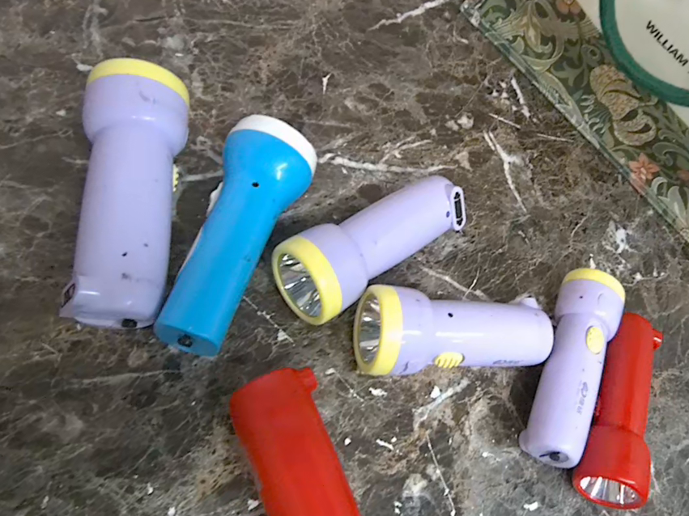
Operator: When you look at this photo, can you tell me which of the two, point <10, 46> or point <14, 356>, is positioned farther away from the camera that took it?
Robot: Point <10, 46> is deeper.
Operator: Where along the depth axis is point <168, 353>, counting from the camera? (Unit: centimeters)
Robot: Maybe 29.6 centimeters.
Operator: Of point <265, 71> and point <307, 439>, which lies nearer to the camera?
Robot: That's point <307, 439>.
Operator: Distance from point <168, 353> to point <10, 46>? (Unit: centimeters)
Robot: I'd say 17.7 centimeters.
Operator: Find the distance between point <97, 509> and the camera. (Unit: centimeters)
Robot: That's 26.5 centimeters.
